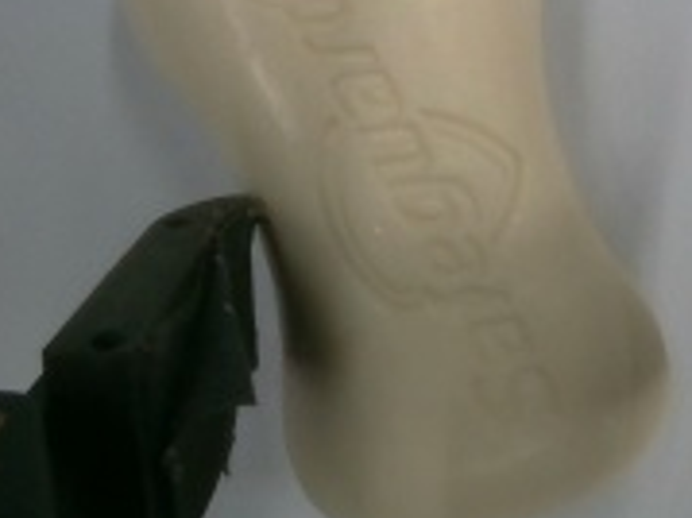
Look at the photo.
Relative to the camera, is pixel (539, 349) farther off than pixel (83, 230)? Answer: no
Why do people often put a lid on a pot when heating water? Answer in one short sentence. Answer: A lid keeps the heat in, so the water boils sooner.
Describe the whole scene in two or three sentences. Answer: A smooth, cream-coloured object with a narrowed middle and raised or engraved lettering lies on a plain greyish surface. A dark gripper finger comes in from the lower left and reaches its side. The picture is slightly blurry.
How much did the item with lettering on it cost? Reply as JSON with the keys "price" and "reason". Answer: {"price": null, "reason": "The photo shows no price, so I can't tell what it cost."}
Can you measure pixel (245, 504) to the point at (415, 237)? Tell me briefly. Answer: Estimated: 64 millimetres.
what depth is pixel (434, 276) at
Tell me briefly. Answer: 103 millimetres or so.
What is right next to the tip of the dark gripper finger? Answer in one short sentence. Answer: The tip is right next to the side of a smooth cream-coloured object with lettering.
